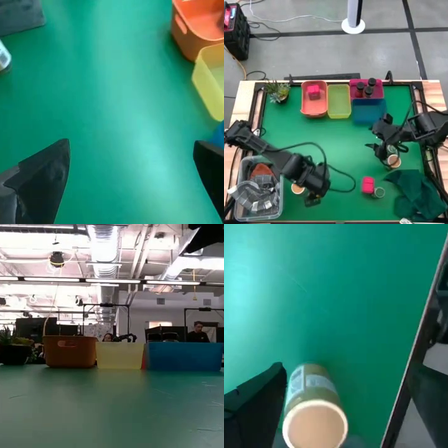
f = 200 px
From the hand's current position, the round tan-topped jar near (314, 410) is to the left.
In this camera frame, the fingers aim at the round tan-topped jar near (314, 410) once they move down.
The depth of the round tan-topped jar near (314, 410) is 0.174 m.
